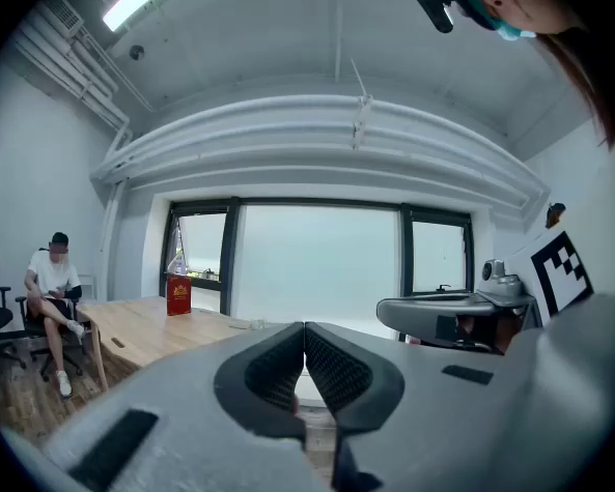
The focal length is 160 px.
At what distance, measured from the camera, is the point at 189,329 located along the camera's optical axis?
2.225ft

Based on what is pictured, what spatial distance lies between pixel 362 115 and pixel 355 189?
1.833 ft

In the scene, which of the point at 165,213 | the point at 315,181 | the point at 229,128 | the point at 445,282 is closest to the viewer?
the point at 229,128

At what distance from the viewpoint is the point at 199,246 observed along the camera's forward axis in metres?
1.685

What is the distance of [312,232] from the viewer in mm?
1456

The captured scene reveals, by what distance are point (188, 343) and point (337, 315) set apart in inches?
45.72

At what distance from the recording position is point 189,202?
151.7cm

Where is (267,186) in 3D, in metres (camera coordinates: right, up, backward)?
(-0.335, 0.495, -1.234)

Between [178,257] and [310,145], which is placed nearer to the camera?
[310,145]

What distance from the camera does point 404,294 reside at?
124.2 cm

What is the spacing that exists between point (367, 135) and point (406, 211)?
2.713ft

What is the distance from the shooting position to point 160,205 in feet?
4.437

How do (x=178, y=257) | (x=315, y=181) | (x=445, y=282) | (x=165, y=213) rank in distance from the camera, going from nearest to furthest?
(x=315, y=181)
(x=445, y=282)
(x=165, y=213)
(x=178, y=257)

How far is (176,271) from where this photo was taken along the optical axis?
5.352ft

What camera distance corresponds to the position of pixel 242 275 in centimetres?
145.2

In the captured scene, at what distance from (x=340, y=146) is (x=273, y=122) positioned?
48.6 cm

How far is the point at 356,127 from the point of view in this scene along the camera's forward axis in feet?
2.694

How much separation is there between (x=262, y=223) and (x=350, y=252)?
0.885m

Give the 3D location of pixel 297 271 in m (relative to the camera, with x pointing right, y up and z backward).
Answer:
(-0.095, -0.239, -1.420)

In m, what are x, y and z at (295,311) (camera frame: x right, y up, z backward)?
(-0.112, -0.604, -1.374)

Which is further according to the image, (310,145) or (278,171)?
(278,171)

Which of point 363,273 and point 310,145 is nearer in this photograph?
point 310,145

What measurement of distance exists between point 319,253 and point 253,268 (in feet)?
2.148
